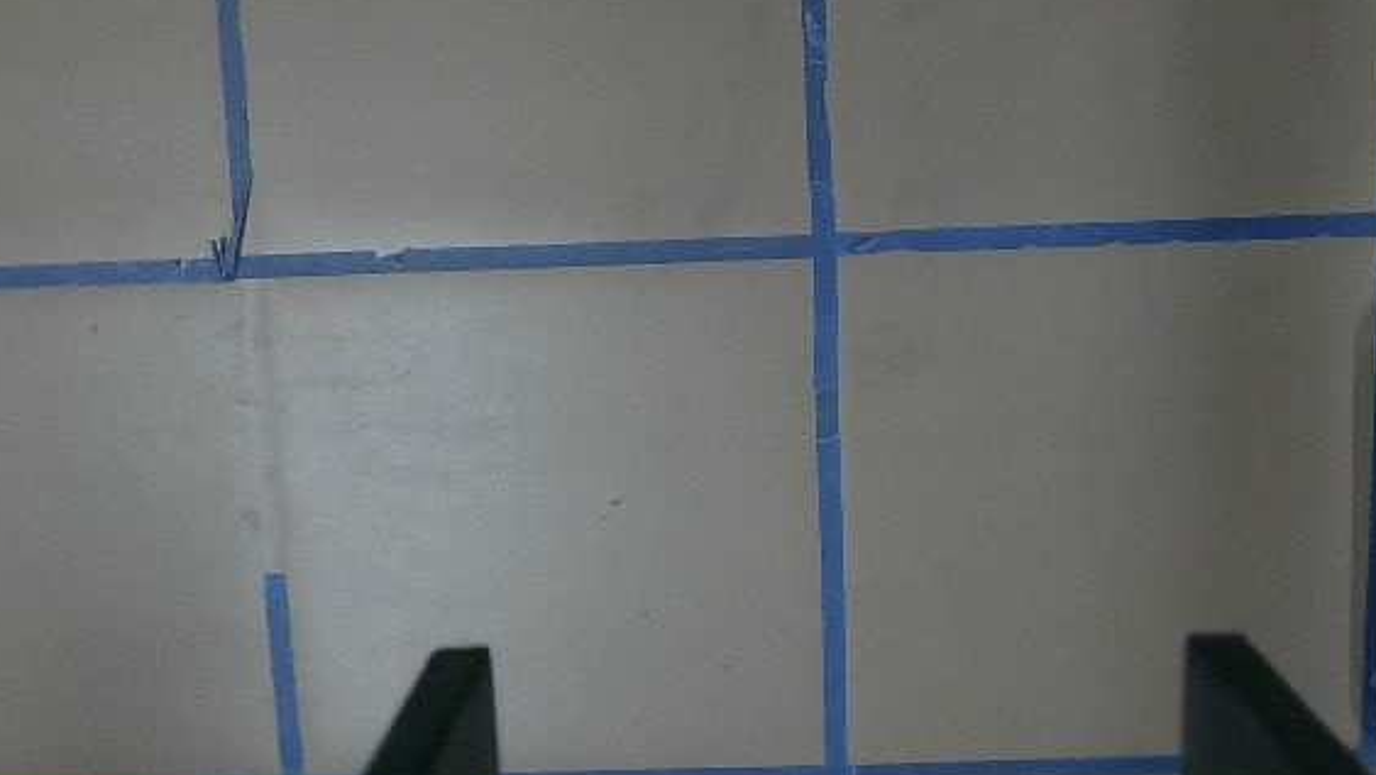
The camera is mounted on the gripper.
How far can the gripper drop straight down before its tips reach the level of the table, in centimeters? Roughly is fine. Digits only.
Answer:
33
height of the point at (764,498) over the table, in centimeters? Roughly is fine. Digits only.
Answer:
0
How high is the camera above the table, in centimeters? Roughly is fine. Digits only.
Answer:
48
